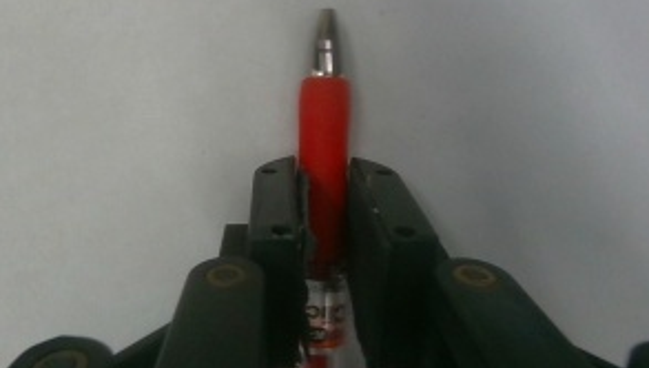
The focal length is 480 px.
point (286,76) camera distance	4.4 in.
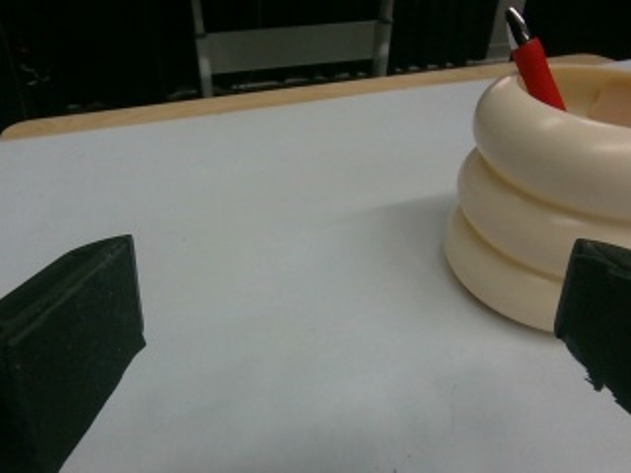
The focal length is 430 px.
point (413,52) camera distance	94.3 in.
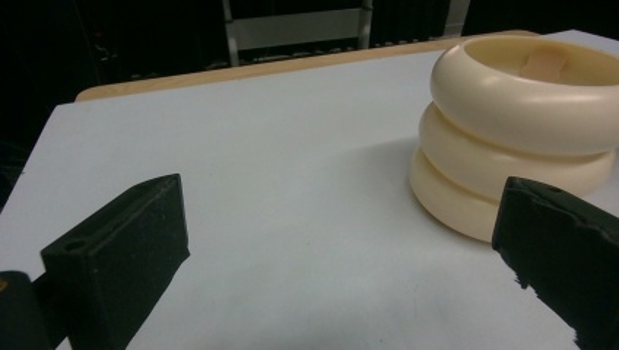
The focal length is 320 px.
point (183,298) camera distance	6.6 in.
